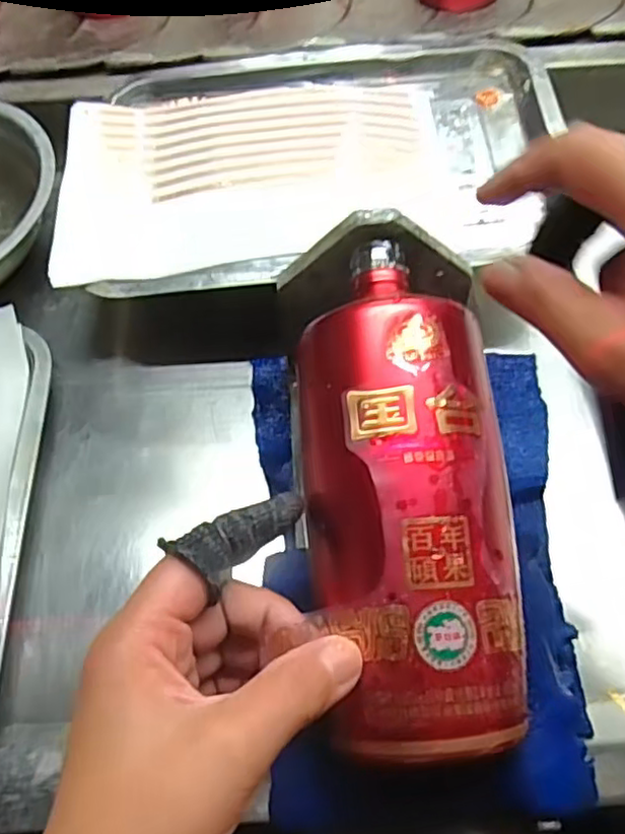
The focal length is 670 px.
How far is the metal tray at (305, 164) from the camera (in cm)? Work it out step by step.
Opposite edges: (63, 171), (562, 126)
Real size ≈ 33.3 cm
Apparent size = sqrt((562 - 63)^2 + (171 - 126)^2) = 501 px
Distance = focal length * real size / apparent size = 670 * 33.3 / 501 = 44.5 cm
